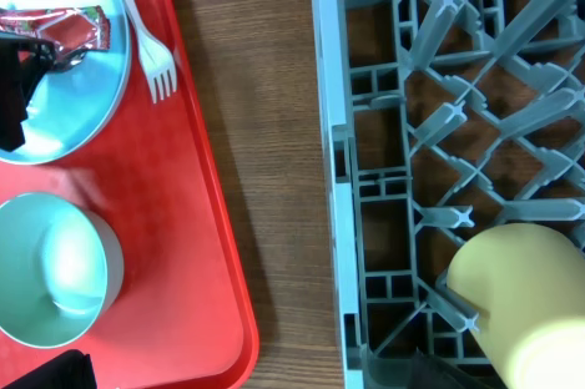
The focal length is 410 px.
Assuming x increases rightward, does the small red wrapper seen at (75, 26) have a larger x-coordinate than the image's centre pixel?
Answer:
no
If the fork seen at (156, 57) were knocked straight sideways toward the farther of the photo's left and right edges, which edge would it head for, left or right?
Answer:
right
